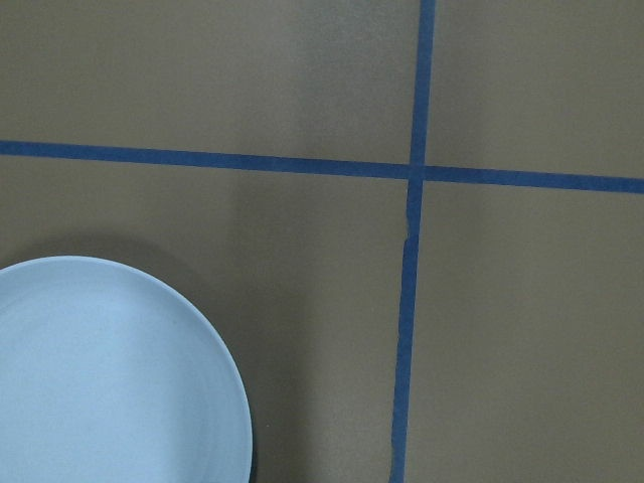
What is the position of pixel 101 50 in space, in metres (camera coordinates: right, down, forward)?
(-0.153, -0.130, 0.320)

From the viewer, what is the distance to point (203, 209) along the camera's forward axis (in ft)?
1.034

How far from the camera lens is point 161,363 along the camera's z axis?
1.006 feet

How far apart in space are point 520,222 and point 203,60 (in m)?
0.240

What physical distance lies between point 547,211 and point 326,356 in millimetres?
176

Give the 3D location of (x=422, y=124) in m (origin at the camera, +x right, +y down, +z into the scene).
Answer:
(0.066, -0.078, 0.312)

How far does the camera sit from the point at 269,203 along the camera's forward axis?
314 millimetres

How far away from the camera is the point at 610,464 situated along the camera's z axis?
303mm

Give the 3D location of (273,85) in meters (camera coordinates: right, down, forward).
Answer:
(-0.034, -0.105, 0.316)

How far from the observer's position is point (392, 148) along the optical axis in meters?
0.312

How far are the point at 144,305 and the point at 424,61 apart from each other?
0.246 metres

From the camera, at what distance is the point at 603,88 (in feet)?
1.014

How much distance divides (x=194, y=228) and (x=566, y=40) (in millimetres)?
280

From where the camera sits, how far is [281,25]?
0.317 m

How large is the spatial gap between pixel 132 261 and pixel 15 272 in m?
0.068

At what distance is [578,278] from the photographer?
0.307 metres

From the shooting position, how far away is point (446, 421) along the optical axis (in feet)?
1.006

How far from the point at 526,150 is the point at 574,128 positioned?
0.035 m
